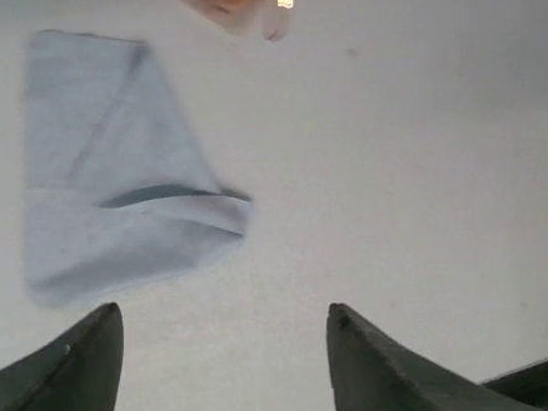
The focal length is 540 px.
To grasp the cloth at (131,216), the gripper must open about 93 millimetres.
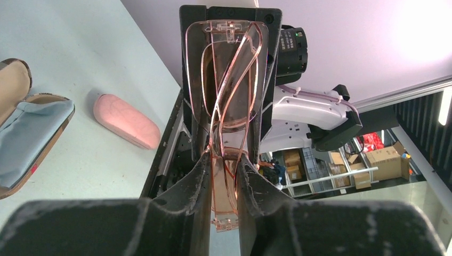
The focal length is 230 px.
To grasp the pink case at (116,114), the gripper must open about 60 millimetres.
